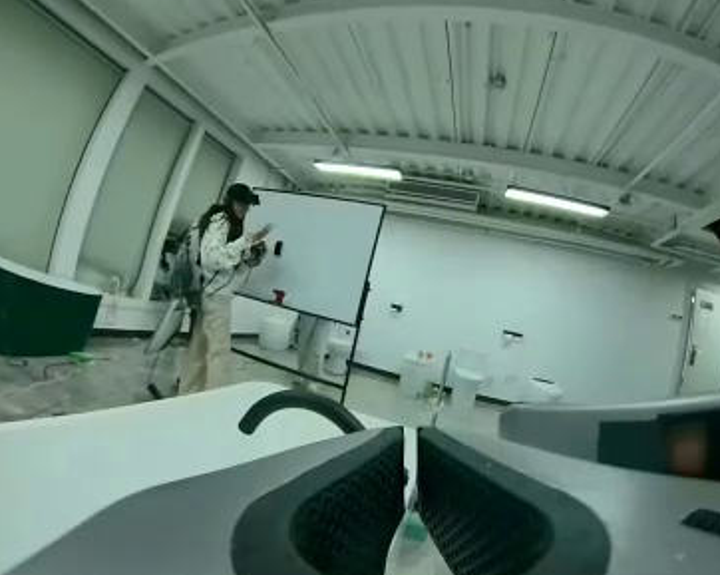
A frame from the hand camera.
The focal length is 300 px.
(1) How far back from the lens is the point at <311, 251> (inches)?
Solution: Around 105 in.
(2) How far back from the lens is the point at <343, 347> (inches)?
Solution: Around 173 in.
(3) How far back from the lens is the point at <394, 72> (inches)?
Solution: Around 107 in.
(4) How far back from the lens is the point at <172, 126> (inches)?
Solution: Around 139 in.
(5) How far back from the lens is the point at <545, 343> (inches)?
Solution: Around 172 in.
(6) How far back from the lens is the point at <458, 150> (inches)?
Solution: Around 140 in.
